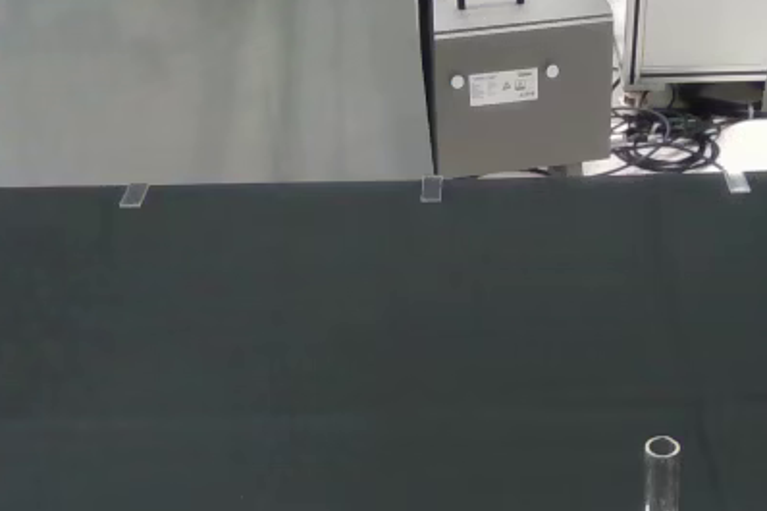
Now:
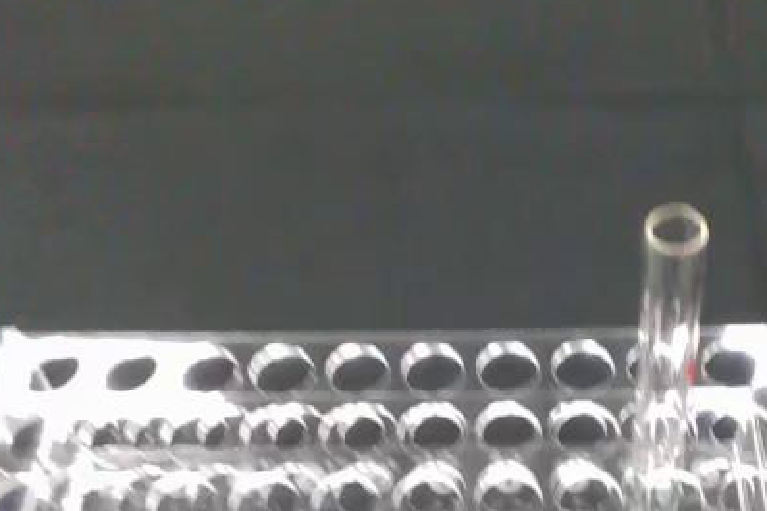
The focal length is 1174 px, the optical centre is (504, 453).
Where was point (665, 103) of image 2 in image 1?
[653, 404]
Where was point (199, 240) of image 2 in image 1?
[345, 492]
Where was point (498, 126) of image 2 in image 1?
[541, 420]
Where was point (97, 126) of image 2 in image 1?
[272, 424]
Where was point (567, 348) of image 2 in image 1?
out of view
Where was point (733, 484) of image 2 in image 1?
out of view
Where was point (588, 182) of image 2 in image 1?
[604, 453]
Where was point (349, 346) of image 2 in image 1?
out of view
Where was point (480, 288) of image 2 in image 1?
out of view
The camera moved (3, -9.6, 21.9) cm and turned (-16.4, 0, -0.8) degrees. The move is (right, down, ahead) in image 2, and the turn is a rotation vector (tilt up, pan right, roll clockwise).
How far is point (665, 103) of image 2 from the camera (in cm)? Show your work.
Same point in image 1: (653, 404)
Lens distortion: small
With the camera's turn undone = (653, 404) rotated by (16.4, 0, 0.8) degrees = (664, 56)
Disparity in y = 56 - 103 = -47 px
Pixels from centre = 56 - 453 = -397 px
Depth = (focal length * move down - pixels from centre * move ahead) / disparity = (1174 * (-9.6) - (-397) * 21.9) / (-47) = (-11270.4 - (-8694.3)) / (-47) = -2576.1 / (-47) = 54.8 cm
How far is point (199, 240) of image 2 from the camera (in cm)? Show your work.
Same point in image 1: (345, 492)
Lens distortion: small
With the camera's turn undone = (345, 492) rotated by (16.4, 0, 0.8) degrees = (342, 147)
Disparity in x = 342 - 199 = 143 px
Pixels from centre = 342 - 504 = -162 px
Depth = (focal length * move right - pixels from centre * move ahead) / disparity = (1174 * 3 - (-162) * 21.9) / 143 = (3522 - (-3547.8)) / 143 = 7069.8 / 143 = 49.4 cm
